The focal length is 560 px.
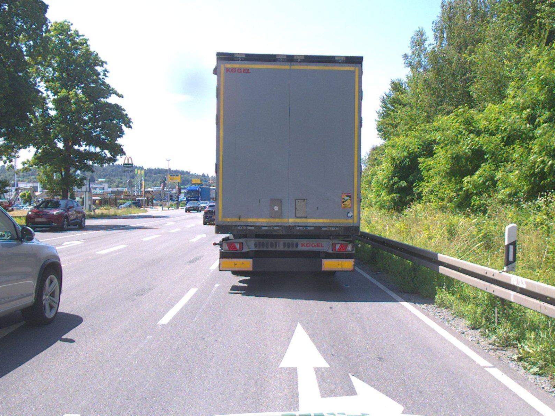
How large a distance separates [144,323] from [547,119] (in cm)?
1278

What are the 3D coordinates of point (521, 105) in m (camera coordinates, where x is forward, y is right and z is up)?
(15.81, 6.99, 2.81)

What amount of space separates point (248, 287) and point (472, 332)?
4445 millimetres

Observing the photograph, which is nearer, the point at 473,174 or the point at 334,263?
the point at 334,263

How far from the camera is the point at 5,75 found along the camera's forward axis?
3039cm

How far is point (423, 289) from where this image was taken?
32.4ft

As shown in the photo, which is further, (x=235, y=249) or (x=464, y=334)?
(x=235, y=249)

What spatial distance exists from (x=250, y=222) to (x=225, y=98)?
2.08 meters

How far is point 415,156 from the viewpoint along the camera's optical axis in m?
28.5

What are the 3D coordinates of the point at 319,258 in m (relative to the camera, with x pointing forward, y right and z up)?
(10.64, 0.80, -0.91)

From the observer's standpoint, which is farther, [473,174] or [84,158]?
[84,158]

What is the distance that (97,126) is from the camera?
177 ft

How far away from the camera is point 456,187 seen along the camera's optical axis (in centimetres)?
2426

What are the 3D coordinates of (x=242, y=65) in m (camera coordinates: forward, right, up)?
(9.63, -0.60, 2.34)

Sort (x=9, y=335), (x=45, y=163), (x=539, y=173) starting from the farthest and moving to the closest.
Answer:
(x=45, y=163) > (x=539, y=173) > (x=9, y=335)

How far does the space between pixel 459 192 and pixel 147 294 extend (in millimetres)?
17396

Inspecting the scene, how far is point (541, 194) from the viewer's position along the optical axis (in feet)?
53.1

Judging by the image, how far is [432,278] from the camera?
10.1 metres

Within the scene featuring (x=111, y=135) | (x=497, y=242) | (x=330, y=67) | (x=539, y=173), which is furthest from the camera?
(x=111, y=135)

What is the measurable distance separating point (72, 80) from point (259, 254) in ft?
161

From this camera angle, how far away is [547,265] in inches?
452

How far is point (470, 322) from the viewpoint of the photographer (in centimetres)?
731

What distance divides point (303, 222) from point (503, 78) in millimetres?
16440
